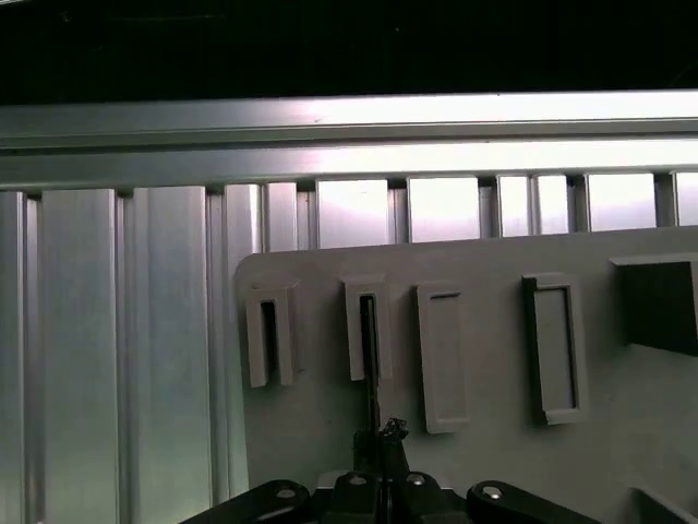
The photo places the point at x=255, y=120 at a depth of 18.7 cm.
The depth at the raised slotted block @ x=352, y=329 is 16.6 cm.
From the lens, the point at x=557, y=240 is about 18.4 cm away.
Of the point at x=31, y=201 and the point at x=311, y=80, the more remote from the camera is the point at x=311, y=80.
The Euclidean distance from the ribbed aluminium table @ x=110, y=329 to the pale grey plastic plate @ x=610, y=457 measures 21.9 cm.
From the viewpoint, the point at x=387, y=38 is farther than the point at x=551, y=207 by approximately 51.8 cm.
